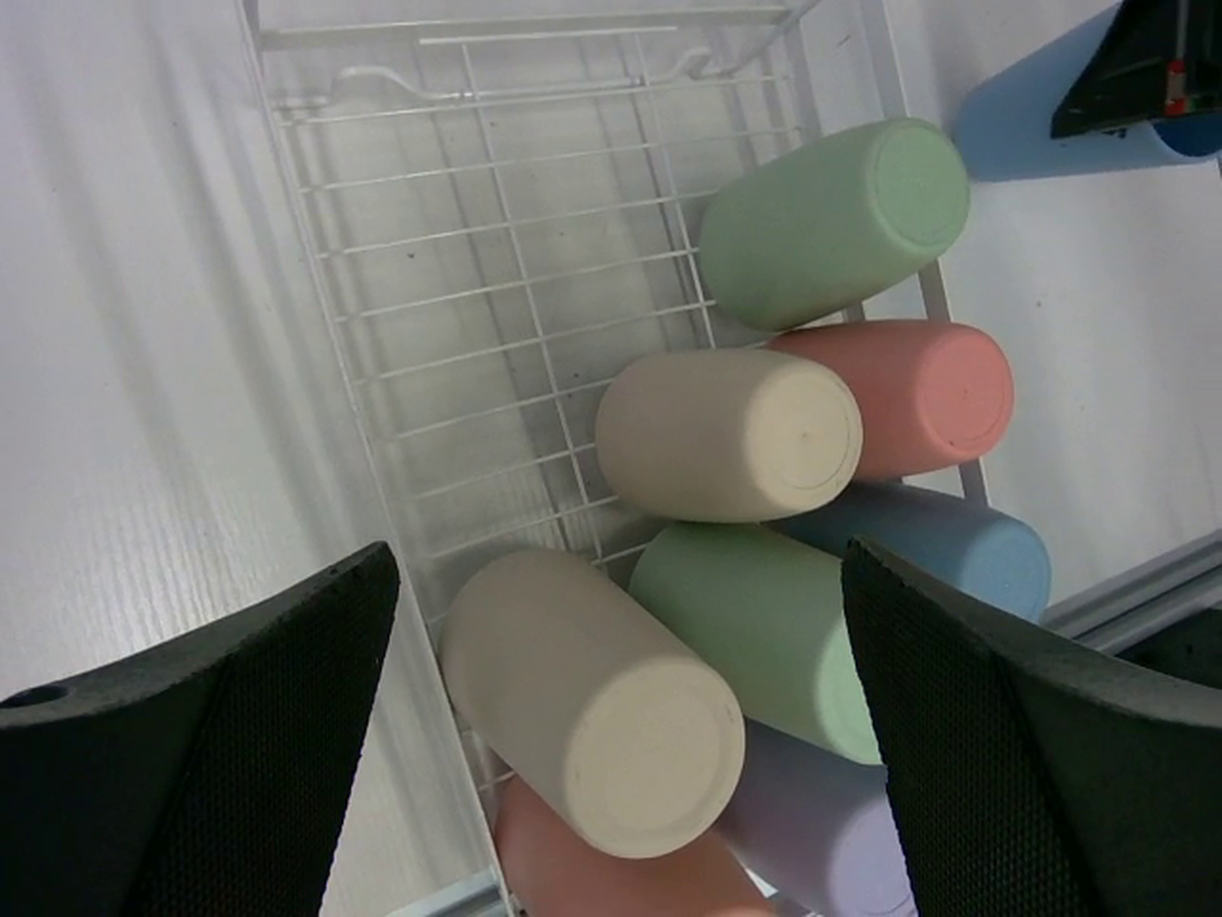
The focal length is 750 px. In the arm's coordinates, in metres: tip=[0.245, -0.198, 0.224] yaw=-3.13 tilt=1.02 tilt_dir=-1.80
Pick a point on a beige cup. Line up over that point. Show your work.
Beige cup: at (579, 688)
Where the gripper would land: (453, 541)
Error right in the image ≈ 0.016 m
Error up in the image ≈ -0.041 m
Image right, in the arm's axes = (cos(yaw), sin(yaw)) = (cos(-3.13), sin(-3.13)) = (-1.000, -0.012)
Image up, in the arm's axes = (-sin(yaw), cos(yaw)) = (0.012, -1.000)
Move = error right × image right + error up × image up = 0.016 × (-1.000, -0.012) + (-0.041) × (0.012, -1.000) = (-0.016, 0.041) m
Goal = tip + move = (0.245, -0.198) + (-0.016, 0.041) = (0.229, -0.157) m
Length of the move = √((-0.016)² + 0.041²) = 0.044 m
Lined up already (within 0.02 m)? 0.044 ≥ 0.02, so no
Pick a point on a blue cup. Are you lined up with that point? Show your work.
Blue cup: at (1003, 125)
Where the gripper would land: (453, 541)
Error right in the image ≈ 0.295 m
Error up in the image ≈ 0.233 m
Image right, in the arm's axes = (cos(yaw), sin(yaw)) = (cos(-3.13), sin(-3.13)) = (-1.000, -0.012)
Image up, in the arm's axes = (-sin(yaw), cos(yaw)) = (0.012, -1.000)
Move = error right × image right + error up × image up = 0.295 × (-1.000, -0.012) + 0.233 × (0.012, -1.000) = (-0.292, -0.237) m
Goal = tip + move = (0.245, -0.198) + (-0.292, -0.237) = (-0.047, -0.435) m
Length of the move = √((-0.292)² + (-0.237)²) = 0.376 m
Lined up (within 0.02 m)? 0.376 ≥ 0.02, so no
